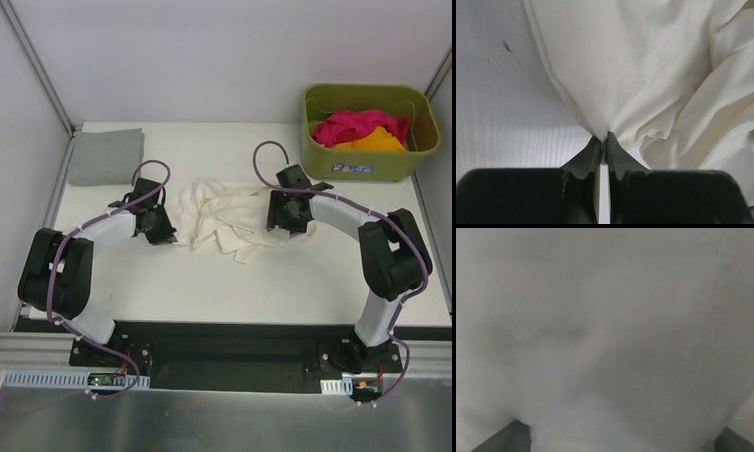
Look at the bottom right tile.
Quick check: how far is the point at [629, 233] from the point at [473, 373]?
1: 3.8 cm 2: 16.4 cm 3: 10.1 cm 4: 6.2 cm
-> 4
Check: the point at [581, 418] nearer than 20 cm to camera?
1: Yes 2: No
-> 1
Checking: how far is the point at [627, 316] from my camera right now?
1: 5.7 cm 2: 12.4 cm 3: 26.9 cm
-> 2
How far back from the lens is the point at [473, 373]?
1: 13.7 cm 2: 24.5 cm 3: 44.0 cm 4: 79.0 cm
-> 1
